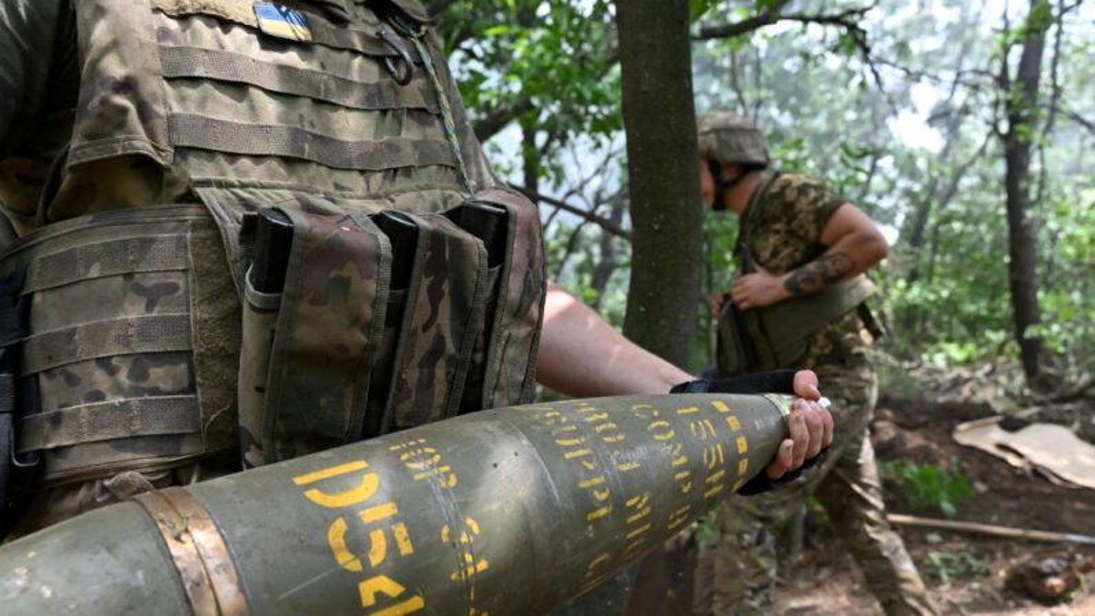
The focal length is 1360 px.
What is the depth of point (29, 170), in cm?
145.3
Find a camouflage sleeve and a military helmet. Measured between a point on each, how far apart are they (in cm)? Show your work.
Camouflage sleeve: at (802, 206), depth ≈ 318.2 cm
Military helmet: at (732, 139), depth ≈ 331.7 cm
Difference in the image plane ≈ 22.5 cm
Depth difference = 331.7 - 318.2 = 13.5 cm
Straight-line distance = √(difference in the image plane² + depth difference²) = √(22.5² + 13.5²) = 26.2 cm
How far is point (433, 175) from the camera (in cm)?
159.9
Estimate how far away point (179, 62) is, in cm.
141.6
